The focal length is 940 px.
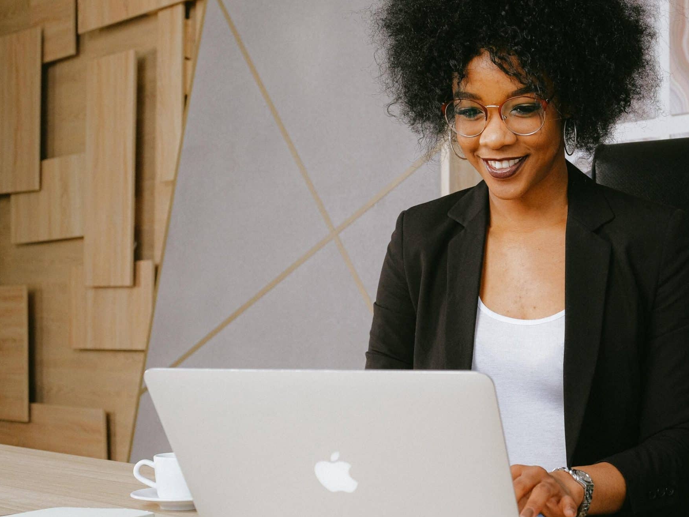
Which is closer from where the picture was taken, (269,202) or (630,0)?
(630,0)

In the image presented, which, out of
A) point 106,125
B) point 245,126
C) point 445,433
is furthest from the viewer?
point 106,125

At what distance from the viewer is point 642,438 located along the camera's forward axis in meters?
1.43

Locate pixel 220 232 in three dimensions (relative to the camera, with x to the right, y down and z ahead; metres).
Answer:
(-0.40, -0.09, 3.07)

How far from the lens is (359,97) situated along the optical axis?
2.74 meters

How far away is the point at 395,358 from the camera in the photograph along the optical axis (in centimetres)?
167

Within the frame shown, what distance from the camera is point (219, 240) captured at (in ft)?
10.1

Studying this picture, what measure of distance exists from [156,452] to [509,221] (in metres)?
1.85

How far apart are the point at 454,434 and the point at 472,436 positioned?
0.01 metres

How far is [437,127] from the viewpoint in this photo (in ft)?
5.74

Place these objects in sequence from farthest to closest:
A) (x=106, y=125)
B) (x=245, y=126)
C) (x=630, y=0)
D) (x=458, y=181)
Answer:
(x=106, y=125), (x=245, y=126), (x=458, y=181), (x=630, y=0)

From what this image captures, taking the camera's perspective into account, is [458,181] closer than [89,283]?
Yes

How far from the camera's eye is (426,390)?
755 mm

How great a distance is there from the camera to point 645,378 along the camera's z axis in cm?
146

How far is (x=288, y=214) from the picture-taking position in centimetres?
289

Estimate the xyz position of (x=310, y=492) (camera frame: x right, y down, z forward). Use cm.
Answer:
(-3, 21, 84)

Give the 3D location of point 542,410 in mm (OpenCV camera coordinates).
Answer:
(319, 245, 1496)

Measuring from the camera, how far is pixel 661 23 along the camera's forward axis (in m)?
2.27

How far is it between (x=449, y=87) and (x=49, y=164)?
8.47 feet

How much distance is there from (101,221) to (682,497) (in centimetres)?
266

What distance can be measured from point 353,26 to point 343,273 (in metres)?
0.73

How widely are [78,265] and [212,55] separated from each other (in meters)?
1.12

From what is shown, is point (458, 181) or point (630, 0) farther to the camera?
point (458, 181)
